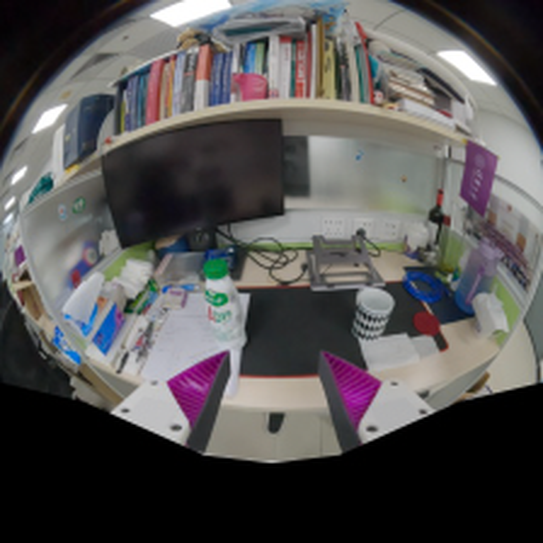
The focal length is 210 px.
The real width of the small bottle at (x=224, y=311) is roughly 51 millimetres.
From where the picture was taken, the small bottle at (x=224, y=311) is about 357 millimetres away.
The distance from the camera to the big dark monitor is 534 millimetres.
